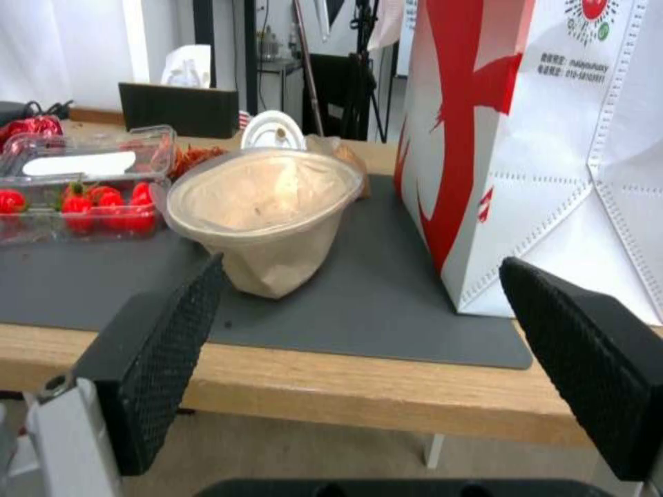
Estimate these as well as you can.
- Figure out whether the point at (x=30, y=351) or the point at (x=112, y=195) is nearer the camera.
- the point at (x=30, y=351)
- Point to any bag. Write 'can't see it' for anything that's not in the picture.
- (x=545, y=152)
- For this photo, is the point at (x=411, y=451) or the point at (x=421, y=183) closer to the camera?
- the point at (x=421, y=183)
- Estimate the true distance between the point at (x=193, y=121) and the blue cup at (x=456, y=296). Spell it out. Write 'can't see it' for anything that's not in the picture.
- can't see it
